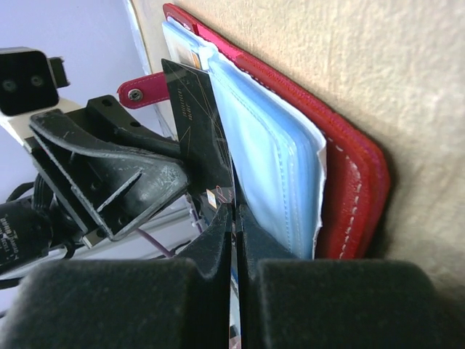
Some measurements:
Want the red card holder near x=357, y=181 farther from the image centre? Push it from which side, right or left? left
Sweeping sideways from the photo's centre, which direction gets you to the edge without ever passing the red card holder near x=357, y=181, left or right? left
